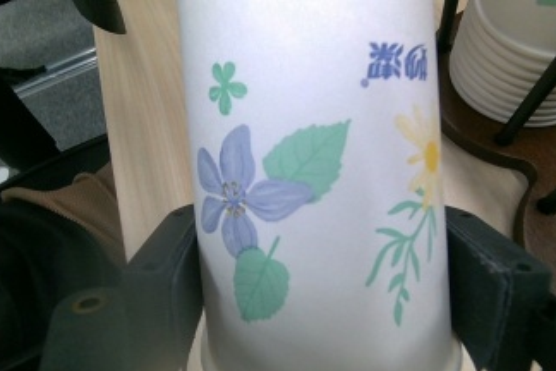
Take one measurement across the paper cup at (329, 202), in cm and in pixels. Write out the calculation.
Physical size ≈ 4.3 cm
Endpoints: (196, 212), (441, 195)
Size in pixels = sqrt((441 - 196)^2 + (212 - 195)^2) = 246 px
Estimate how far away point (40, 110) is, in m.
1.143
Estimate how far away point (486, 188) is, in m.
0.186
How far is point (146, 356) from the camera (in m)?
0.063
